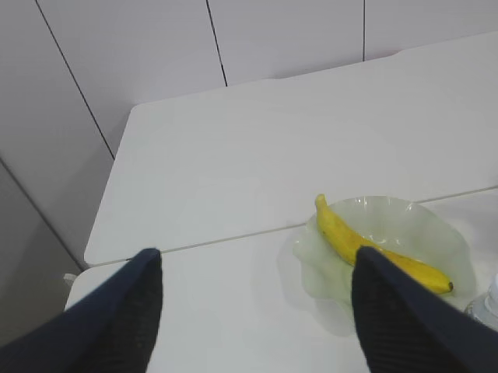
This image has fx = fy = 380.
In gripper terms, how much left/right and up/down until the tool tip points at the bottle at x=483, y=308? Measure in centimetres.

right: 19.5 / down: 15.1

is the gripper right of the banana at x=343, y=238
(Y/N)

N

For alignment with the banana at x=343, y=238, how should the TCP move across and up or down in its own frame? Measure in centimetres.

right: 12.9 / down: 20.9

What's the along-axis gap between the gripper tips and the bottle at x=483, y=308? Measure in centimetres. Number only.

16.4

